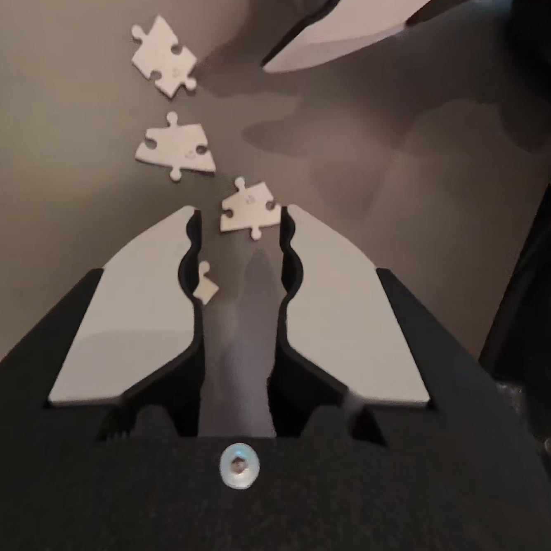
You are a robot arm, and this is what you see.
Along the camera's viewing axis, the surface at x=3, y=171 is 5.1 inches out.
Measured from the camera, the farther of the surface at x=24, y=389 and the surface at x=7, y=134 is the surface at x=7, y=134.
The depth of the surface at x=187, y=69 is 6.3 inches.
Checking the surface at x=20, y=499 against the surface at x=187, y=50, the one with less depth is the surface at x=20, y=499.
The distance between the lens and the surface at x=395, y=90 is 8.8 inches.
